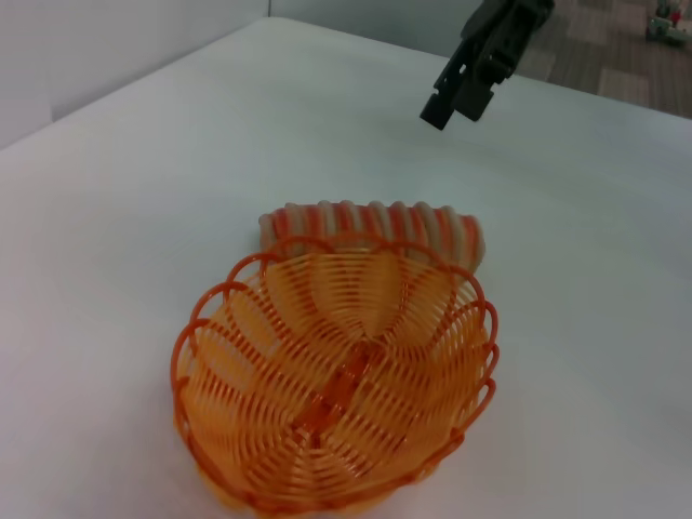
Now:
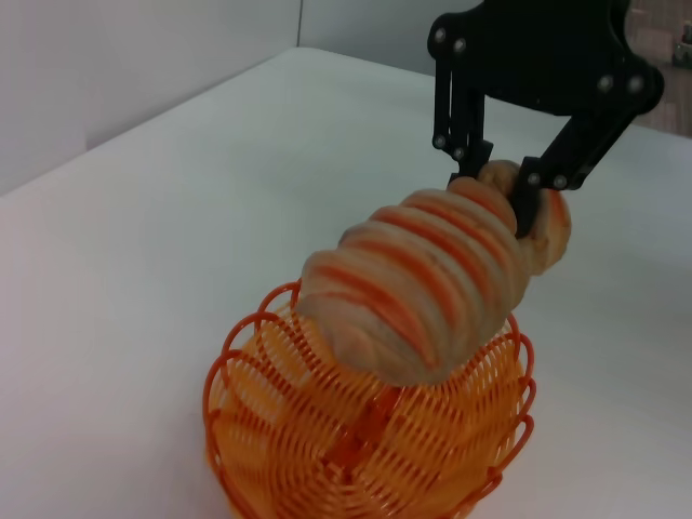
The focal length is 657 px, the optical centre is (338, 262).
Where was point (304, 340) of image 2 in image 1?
[273, 309]
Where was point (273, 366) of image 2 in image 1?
[242, 334]
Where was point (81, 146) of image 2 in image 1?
[47, 117]
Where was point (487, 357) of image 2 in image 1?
[453, 324]
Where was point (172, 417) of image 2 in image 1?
[142, 386]
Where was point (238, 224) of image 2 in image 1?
[208, 196]
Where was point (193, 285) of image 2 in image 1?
[162, 257]
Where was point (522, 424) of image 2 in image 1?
[485, 387]
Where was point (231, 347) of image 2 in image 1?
[200, 316]
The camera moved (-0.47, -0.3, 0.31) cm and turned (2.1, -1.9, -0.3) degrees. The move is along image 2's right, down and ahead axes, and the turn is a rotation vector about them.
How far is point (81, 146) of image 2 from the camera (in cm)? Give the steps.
Match in image 1: (47, 117)
Lens distortion: small
Corrected for the turn = (47, 117) rotated by (-2.1, 1.9, 0.3) degrees = (75, 142)
Shift in x = 75 - 81 = -6 px, too small to triangulate
Depth by eye ≈ 50.7 cm
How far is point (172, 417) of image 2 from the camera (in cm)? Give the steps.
Match in image 1: (142, 386)
Lens distortion: small
Corrected for the turn = (142, 386) rotated by (-2.1, 1.9, 0.3) degrees = (163, 409)
Shift in x = 163 - 172 = -9 px, too small to triangulate
Depth by eye ≈ 30.9 cm
